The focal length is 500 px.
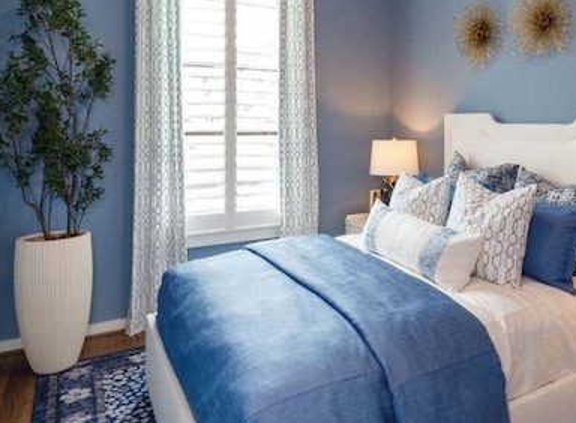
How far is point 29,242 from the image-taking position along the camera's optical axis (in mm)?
2998

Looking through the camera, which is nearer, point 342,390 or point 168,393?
point 342,390

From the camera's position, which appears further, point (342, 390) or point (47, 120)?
point (47, 120)

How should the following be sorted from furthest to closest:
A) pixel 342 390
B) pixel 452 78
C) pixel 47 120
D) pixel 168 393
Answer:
pixel 452 78, pixel 47 120, pixel 168 393, pixel 342 390

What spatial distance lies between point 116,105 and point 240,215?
1134 mm

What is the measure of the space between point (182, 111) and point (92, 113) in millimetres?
553

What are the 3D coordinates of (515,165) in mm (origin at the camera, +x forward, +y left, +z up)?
(2743, -1313, 265)

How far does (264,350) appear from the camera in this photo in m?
1.57

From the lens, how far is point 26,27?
3232 mm

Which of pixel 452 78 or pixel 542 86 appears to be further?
pixel 452 78

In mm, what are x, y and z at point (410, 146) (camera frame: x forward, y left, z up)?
(3797, -956, 507)

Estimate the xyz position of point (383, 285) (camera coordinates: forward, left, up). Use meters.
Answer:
(2.01, -0.39, -0.30)

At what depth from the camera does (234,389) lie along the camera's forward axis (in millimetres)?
1466

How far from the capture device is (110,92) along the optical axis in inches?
137

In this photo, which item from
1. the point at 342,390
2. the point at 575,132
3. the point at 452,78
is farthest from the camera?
the point at 452,78

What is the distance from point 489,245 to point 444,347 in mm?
718

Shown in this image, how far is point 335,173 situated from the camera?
4.21 m

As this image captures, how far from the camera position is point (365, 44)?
165 inches

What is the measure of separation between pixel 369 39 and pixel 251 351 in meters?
3.34

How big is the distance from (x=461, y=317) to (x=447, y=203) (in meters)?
1.05

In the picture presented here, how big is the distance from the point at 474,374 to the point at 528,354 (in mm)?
333

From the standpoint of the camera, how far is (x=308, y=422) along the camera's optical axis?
1.36 meters

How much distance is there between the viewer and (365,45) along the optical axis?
13.8ft
